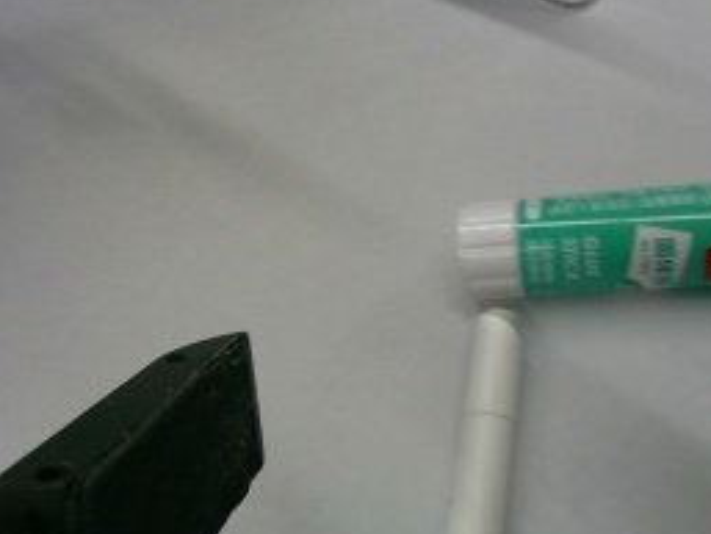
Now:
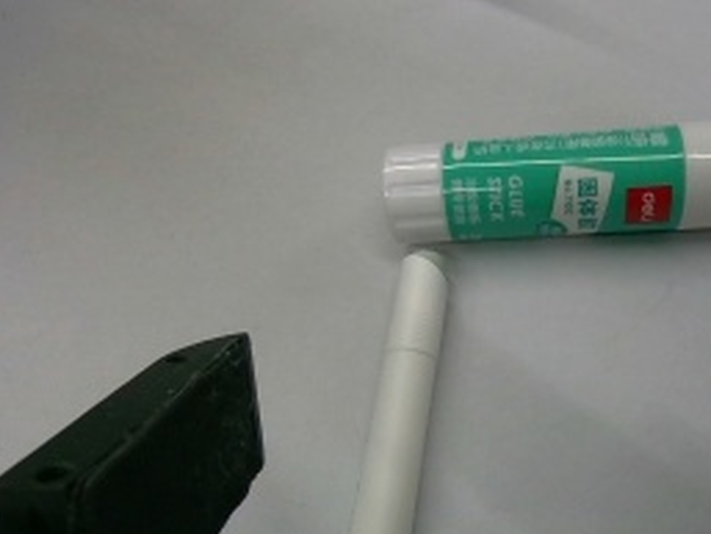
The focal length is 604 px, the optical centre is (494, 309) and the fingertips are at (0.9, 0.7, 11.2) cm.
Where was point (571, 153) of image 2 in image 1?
[647, 211]
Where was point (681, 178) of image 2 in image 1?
out of view
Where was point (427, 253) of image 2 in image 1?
[501, 311]
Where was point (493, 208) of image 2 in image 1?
[569, 269]
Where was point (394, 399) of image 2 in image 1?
[477, 463]
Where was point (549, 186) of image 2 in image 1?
[625, 246]
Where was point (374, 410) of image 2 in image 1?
[457, 474]
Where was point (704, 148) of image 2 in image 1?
out of view
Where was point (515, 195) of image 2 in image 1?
[592, 255]
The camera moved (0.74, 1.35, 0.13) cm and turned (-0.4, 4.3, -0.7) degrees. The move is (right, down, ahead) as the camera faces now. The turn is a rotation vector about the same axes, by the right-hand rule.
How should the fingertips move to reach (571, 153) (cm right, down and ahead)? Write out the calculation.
In image 1: (647, 211)
Lens distortion: small
Corrected for the turn = (647, 211) rotated by (0.4, -4.3, 0.7) degrees = (601, 210)
Parallax in y = 210 − 153 = 57 px
Pixels from centre = 210 − 309 = -99 px
Depth = (focal length × move down − pixels from centre × move ahead) ÷ parallax = (604 × 1.35 − (-99) × 0.13) ÷ 57 = (815.4 − (-12.87)) ÷ 57 = 828.27 ÷ 57 = 14.5 cm
Right of the camera = (x − centre x) × depth ÷ focal length = (571 − 494) × 14.5 ÷ 604 = 1.8 cm
Down from the camera = (y − centre y) × depth ÷ focal length = (153 − 309) × 14.5 ÷ 604 = -3.7 cm
From the fingertips = (right, down, depth) − fingertips = (1.8, -3.7, 14.5) − (0.9, 0.7, 11.2) = (0.9, -4.4, 3.3) cm
Would the fingertips close on that exact spot? no
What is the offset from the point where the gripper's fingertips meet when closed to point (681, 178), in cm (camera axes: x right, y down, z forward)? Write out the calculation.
In image 1: out of view, so can't triangulate
Depth by eye ≈ 13.8 cm
Right of the camera = (x − centre x) × depth ÷ focal length = (681 − 494) × 13.8 ÷ 604 = 4.3 cm
Down from the camera = (y − centre y) × depth ÷ focal length = (178 − 309) × 13.8 ÷ 604 = -3.0 cm
From the fingertips = (right, down, depth) − fingertips = (4.3, -3.0, 13.8) − (0.9, 0.7, 11.2) = (3.4, -3.7, 2.6) cm
Would the fingertips close on that exact spot? no
